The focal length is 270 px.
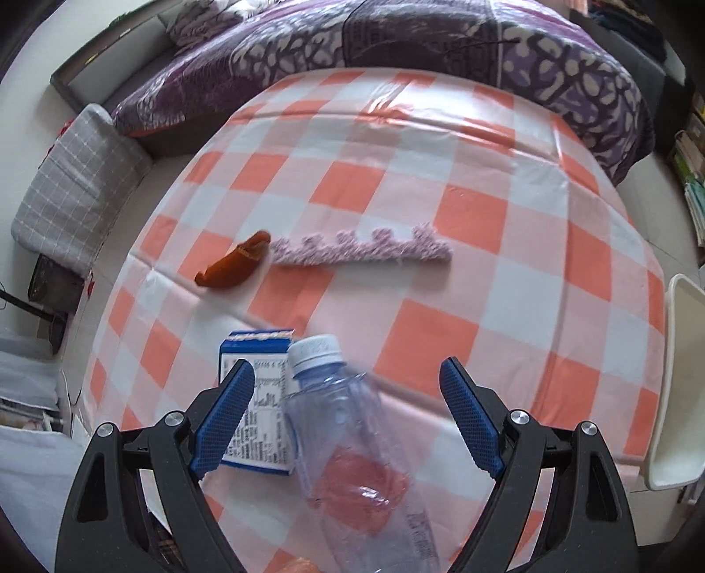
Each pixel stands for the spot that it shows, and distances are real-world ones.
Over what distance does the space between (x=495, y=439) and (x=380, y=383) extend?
10.8 centimetres

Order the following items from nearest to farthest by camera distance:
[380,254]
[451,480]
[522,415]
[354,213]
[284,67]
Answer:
[522,415], [451,480], [380,254], [354,213], [284,67]

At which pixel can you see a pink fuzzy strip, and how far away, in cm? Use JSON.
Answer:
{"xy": [361, 251], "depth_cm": 19.5}

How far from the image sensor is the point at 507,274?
0.172m

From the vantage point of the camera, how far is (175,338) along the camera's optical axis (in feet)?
0.727

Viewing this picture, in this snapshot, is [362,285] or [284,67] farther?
[284,67]

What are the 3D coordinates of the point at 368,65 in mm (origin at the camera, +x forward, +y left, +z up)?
(338, -36, 382)

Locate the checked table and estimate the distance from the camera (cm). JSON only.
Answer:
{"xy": [440, 185], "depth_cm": 21.1}

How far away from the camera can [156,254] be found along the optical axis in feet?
0.895

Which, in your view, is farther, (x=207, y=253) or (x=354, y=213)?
(x=207, y=253)

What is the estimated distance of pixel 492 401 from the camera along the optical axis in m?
0.079

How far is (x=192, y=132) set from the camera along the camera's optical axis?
0.681 meters

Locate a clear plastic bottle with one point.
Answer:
(357, 445)

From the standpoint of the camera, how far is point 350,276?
0.201 m

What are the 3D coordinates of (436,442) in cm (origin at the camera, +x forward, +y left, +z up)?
(14.6, -5.6, -9.5)

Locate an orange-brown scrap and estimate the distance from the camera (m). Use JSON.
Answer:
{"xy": [233, 269], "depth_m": 0.211}

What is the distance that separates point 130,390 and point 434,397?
0.997 feet

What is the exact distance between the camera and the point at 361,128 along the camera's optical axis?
0.250 meters

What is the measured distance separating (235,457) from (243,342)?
84 millimetres

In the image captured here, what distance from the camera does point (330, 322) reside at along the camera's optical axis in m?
0.192

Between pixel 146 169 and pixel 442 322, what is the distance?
1.405 metres
